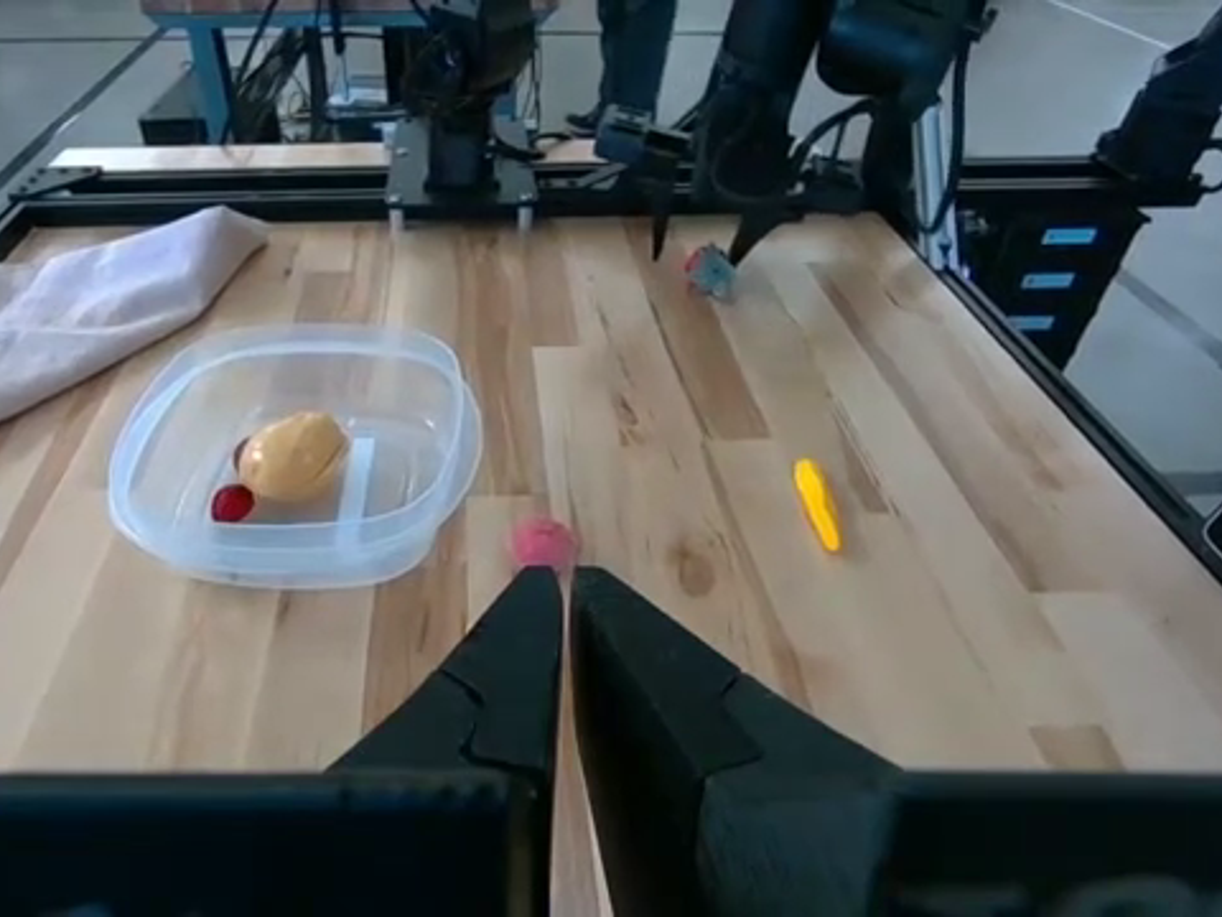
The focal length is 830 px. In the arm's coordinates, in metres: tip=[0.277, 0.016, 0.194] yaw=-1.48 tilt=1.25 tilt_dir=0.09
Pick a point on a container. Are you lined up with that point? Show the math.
Container: pixel (355, 541)
Going straight down, the gripper lands: below the picture
Offset right in the picture ≈ -0.081 m
Offset up in the picture ≈ 0.207 m
Picture right, in the arm's axes = (cos(yaw), sin(yaw)) = (cos(-1.48), sin(-1.48)) = (0.091, -0.996)
Picture up, in the arm's axes = (-sin(yaw), cos(yaw)) = (0.996, 0.091)
Move = offset right × picture right + offset up × picture up = -0.081 × (0.091, -0.996) + 0.207 × (0.996, 0.091) = (0.199, 0.100) m
Target = tip + move = (0.277, 0.016) + (0.199, 0.100) = (0.476, 0.116) m
Length of the move = √(0.199² + 0.100²) = 0.223 m
Lined up (within 0.02 m)? 0.223 ≥ 0.02, so no
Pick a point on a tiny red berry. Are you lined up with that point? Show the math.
Tiny red berry: pixel (230, 500)
Going straight down, the gripper lands: below the picture
Offset right in the picture ≈ -0.151 m
Offset up in the picture ≈ 0.244 m
Picture right, in the arm's axes = (cos(yaw), sin(yaw)) = (cos(-1.48), sin(-1.48)) = (0.091, -0.996)
Picture up, in the arm's axes = (-sin(yaw), cos(yaw)) = (0.996, 0.091)
Move = offset right × picture right + offset up × picture up = -0.151 × (0.091, -0.996) + 0.244 × (0.996, 0.091) = (0.229, 0.173) m
Target = tip + move = (0.277, 0.016) + (0.229, 0.173) = (0.506, 0.189) m
Length of the move = √(0.229² + 0.173²) = 0.287 m
Lined up (within 0.02 m)? 0.287 ≥ 0.02, so no
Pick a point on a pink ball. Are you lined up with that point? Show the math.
Pink ball: pixel (546, 541)
Going straight down, the gripper lands: below the picture
Offset right in the picture ≈ 0.009 m
Offset up in the picture ≈ 0.223 m
Picture right, in the arm's axes = (cos(yaw), sin(yaw)) = (cos(-1.48), sin(-1.48)) = (0.091, -0.996)
Picture up, in the arm's axes = (-sin(yaw), cos(yaw)) = (0.996, 0.091)
Move = offset right × picture right + offset up × picture up = 0.009 × (0.091, -0.996) + 0.223 × (0.996, 0.091) = (0.223, 0.011) m
Target = tip + move = (0.277, 0.016) + (0.223, 0.011) = (0.500, 0.027) m
Length of the move = √(0.223² + 0.011²) = 0.223 m
Lined up (within 0.02 m)? 0.223 ≥ 0.02, so no
